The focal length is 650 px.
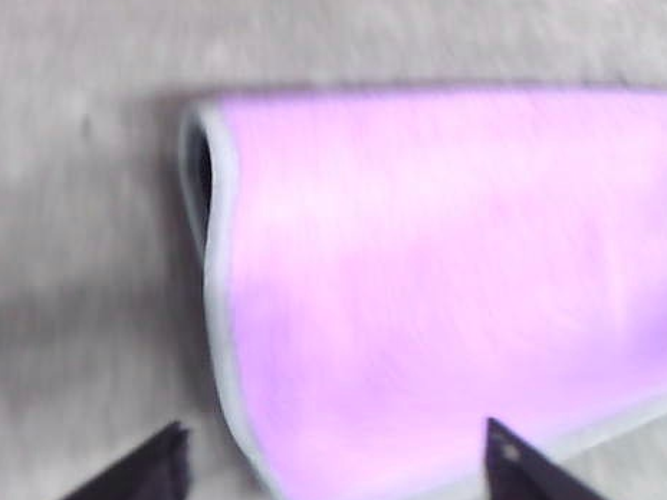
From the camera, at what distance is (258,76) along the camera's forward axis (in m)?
0.191

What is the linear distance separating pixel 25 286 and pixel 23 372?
0.020 meters

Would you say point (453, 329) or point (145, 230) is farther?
point (453, 329)

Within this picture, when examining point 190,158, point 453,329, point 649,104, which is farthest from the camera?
point 649,104

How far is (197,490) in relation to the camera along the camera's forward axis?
173 mm

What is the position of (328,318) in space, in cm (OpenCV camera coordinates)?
(-0.1, 2.0, 18.7)

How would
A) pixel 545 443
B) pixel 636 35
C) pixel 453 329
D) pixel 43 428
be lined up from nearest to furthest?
pixel 43 428 → pixel 453 329 → pixel 545 443 → pixel 636 35

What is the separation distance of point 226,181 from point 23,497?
8.9cm

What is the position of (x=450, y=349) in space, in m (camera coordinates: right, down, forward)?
(0.039, 0.033, 0.213)

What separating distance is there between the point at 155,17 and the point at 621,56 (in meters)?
0.201

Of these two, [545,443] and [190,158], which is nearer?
[190,158]

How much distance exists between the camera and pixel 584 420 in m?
0.250

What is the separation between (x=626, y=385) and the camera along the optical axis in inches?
10.38

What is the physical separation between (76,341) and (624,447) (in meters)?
0.223

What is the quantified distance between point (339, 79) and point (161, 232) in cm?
7.5

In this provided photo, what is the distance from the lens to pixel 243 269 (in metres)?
0.169

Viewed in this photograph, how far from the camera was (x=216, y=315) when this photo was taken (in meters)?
0.168

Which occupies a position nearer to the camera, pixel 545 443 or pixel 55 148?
pixel 55 148

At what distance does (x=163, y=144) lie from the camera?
17.5 centimetres

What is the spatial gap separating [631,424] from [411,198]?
15.4 cm

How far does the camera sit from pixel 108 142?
16.8 cm

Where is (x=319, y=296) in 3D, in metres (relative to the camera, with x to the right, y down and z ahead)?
(-0.004, 0.013, 0.184)

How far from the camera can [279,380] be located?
177 mm
